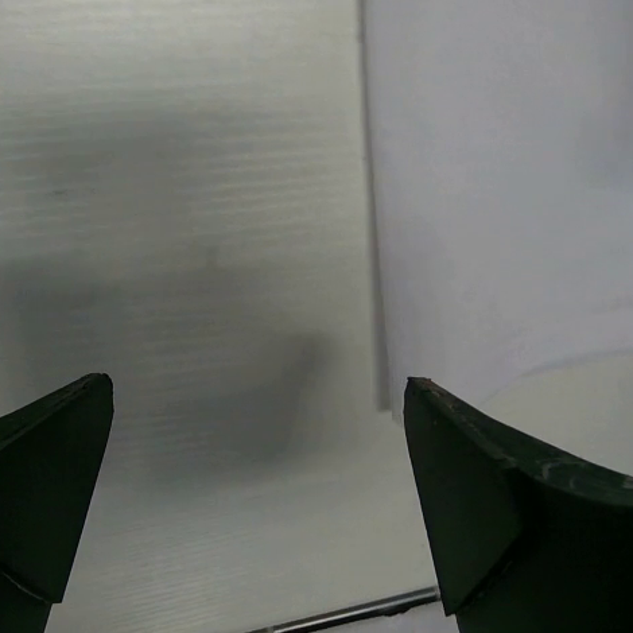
Tell me whether the jaws would still fall short of the white cloth seen at 543,134 once pushed 5 cm along their axis. Yes or no?
Answer:
Yes.
Should the end effector go left or right so it's aligned with the white cloth seen at 543,134? Tell me briefly.
Answer:
Right for the white cloth seen at 543,134.
